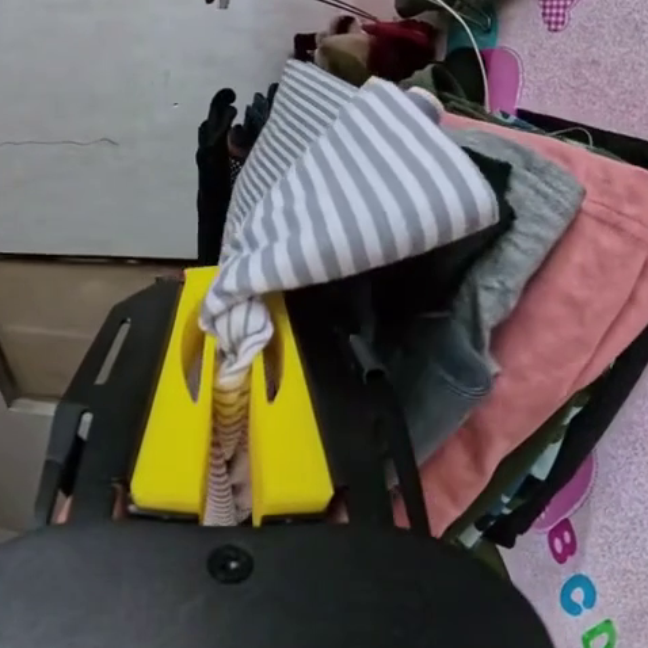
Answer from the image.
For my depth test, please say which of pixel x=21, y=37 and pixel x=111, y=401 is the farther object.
pixel x=21, y=37
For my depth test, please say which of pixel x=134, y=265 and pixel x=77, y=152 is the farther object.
pixel x=134, y=265
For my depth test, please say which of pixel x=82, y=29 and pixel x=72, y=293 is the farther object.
pixel x=72, y=293
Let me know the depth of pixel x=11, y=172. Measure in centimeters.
102.8
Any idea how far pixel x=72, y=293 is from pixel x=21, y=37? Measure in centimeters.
112.2
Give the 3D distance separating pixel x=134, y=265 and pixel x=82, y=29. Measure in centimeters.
97.5
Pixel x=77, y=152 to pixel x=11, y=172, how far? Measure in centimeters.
30.6
